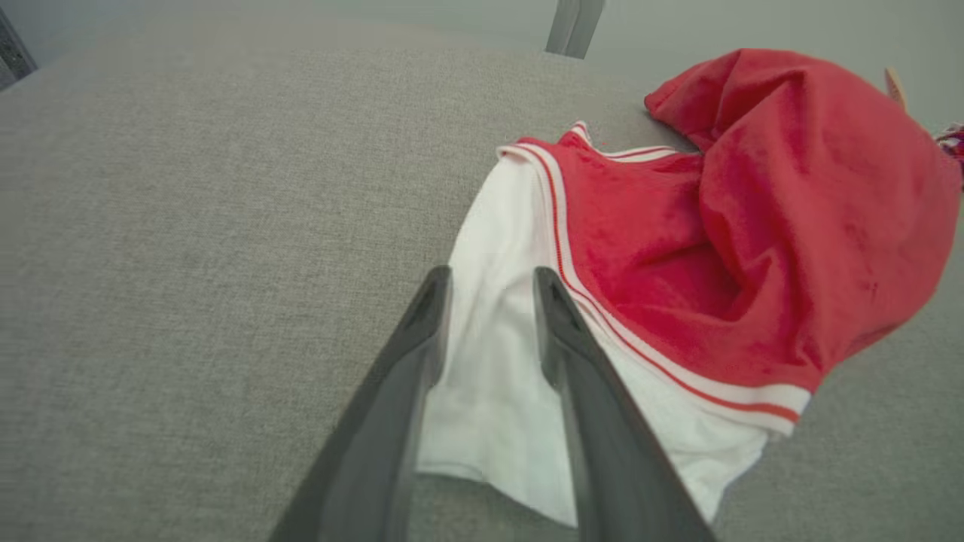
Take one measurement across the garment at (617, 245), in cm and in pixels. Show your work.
Actual size ≈ 13.9 cm
Opposite edges: (515, 144), (795, 422)
Size in the image = √((795 − 515)² + (422 − 144)²) = 395 px
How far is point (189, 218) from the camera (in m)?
0.160
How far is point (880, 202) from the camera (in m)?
0.138
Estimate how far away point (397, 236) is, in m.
0.173
